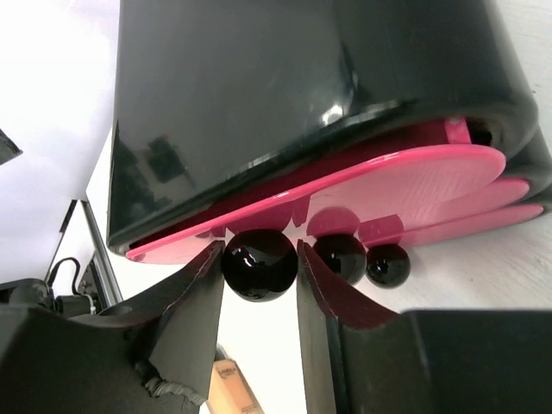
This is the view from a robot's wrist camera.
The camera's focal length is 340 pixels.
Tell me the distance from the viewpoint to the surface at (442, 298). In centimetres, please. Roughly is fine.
23 centimeters

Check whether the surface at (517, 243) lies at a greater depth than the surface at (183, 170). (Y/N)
Y

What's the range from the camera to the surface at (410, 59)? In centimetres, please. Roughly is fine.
7 centimeters

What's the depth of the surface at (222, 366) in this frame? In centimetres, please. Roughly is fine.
34 centimeters

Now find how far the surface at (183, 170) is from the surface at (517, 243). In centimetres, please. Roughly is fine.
20 centimeters

